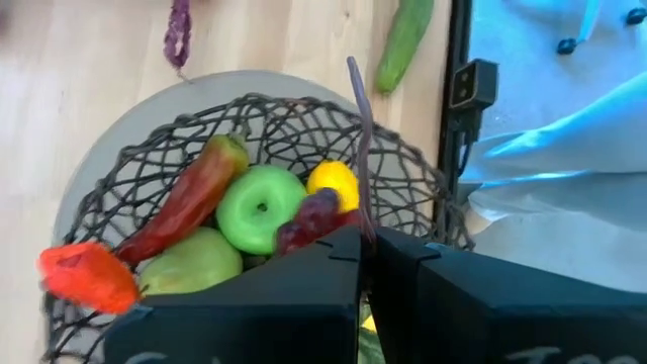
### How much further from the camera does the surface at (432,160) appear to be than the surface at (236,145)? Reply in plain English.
The surface at (432,160) is farther from the camera than the surface at (236,145) by 133mm.

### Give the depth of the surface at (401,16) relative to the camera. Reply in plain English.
The range from the camera to the surface at (401,16) is 361mm.

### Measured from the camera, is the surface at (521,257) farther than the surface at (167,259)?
yes

